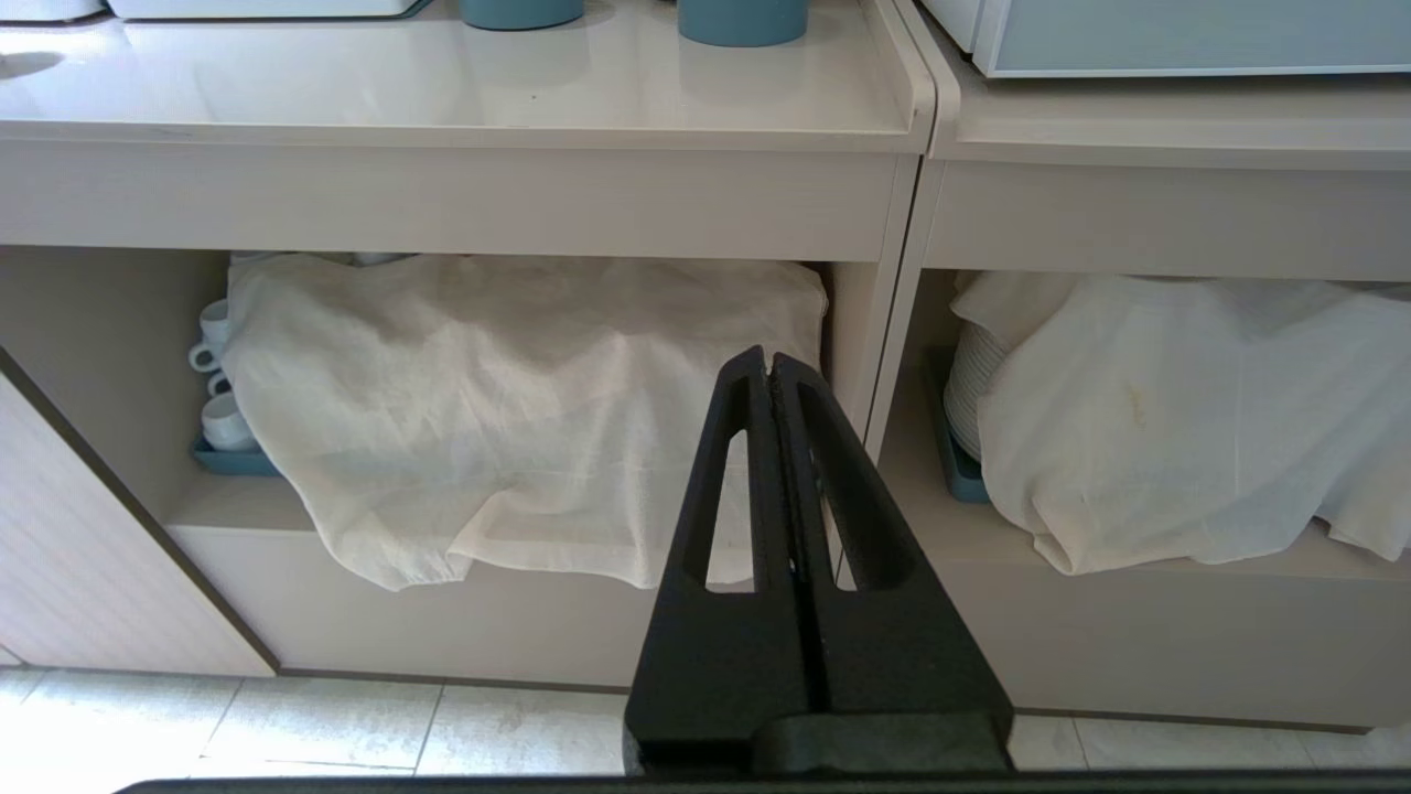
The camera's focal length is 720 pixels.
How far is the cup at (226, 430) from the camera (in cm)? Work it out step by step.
True size ~ 7.2 cm
Edge pixels: (211, 399), (237, 452)
Size in the image = sqrt((237 - 211)**2 + (452 - 399)**2) = 59 px
Depth = focal length * true size / size in the image = 720 * 7.2 / 59 = 87.9 cm
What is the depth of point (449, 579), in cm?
85.4
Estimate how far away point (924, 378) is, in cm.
101.1
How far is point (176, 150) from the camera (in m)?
0.520
